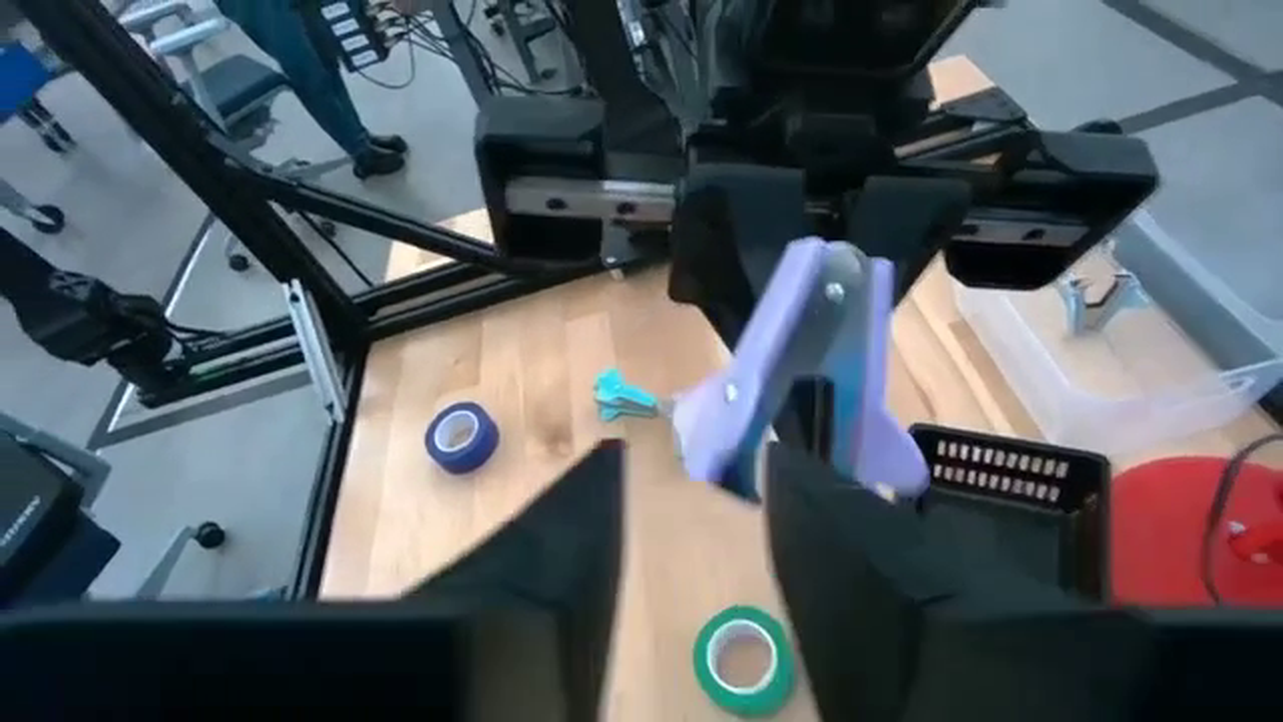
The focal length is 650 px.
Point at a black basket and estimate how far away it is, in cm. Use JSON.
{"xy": [1017, 494], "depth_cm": 42.9}
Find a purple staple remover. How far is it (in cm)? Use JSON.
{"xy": [816, 333], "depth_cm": 14.7}
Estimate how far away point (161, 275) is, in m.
2.717
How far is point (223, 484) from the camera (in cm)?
180.2
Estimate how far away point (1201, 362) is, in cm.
45.8
